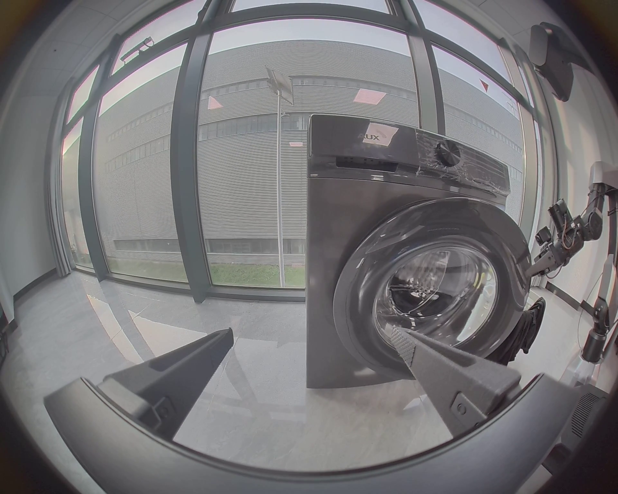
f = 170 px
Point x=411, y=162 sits 26.8 centimetres from the camera.
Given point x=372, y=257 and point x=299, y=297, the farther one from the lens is point x=299, y=297.
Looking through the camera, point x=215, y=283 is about 112.8 centimetres away.
